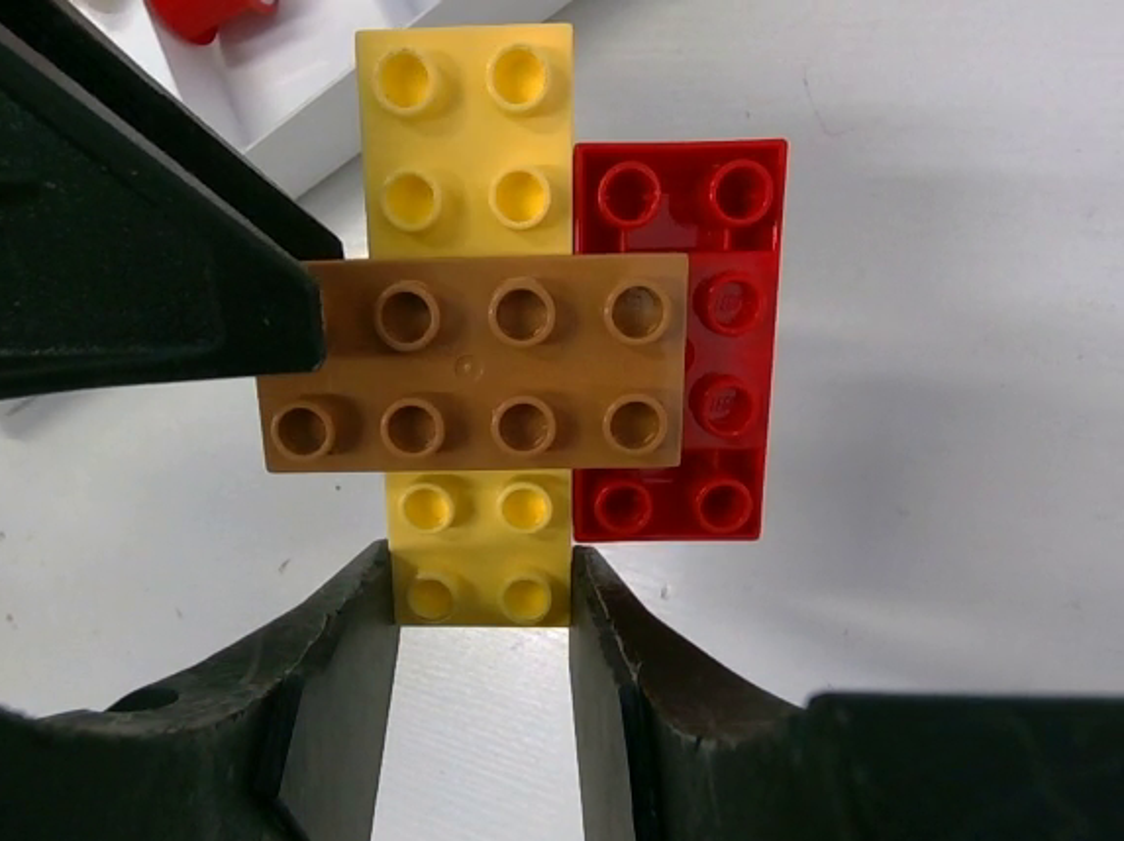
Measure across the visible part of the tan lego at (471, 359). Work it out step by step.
Real span ≈ 2.9 cm
Endpoints: (470, 258), (474, 466)
Span in pixels = √((474 - 470)² + (466 - 258)²) = 208 px
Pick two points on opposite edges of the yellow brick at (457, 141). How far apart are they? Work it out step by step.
Real span ≈ 3.0 cm
Endpoints: (363, 144), (571, 138)
Span in pixels = √((571 - 363)² + (144 - 138)²) = 208 px
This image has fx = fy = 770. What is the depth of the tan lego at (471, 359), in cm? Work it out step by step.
Distance from the camera = focal length × real span / span in pixels = 770 × 2.9 / 208 = 10.7 cm
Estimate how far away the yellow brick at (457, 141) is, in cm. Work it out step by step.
Distance from the camera = focal length × real span / span in pixels = 770 × 3.0 / 208 = 11.1 cm
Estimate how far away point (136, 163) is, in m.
0.084
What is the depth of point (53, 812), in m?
0.043
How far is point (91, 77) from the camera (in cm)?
10.3
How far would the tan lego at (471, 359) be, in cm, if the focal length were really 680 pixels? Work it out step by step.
Distance from the camera = focal length × real span / span in pixels = 680 × 2.9 / 208 = 9.5 cm
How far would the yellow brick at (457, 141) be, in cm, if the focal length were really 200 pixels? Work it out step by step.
Distance from the camera = focal length × real span / span in pixels = 200 × 3.0 / 208 = 2.9 cm
